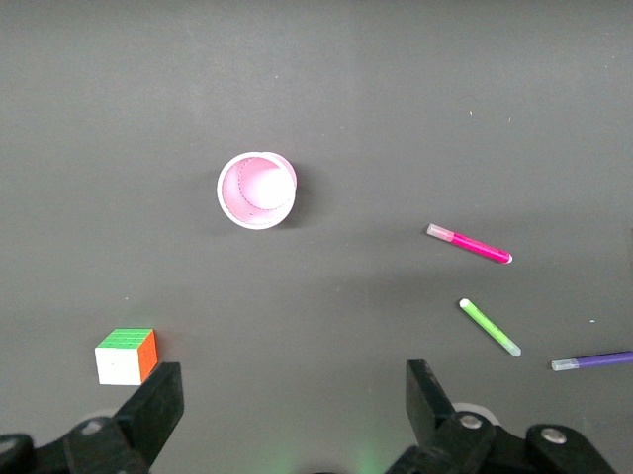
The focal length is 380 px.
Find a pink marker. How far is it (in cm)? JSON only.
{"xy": [499, 256], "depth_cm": 55.1}
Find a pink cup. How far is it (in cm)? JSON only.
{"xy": [258, 182], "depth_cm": 52.2}
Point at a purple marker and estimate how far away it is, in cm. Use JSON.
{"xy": [616, 355], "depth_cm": 59.5}
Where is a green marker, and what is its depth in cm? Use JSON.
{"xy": [467, 305], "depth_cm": 56.8}
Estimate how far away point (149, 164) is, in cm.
52.7
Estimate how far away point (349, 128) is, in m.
0.515
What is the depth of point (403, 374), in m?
0.612
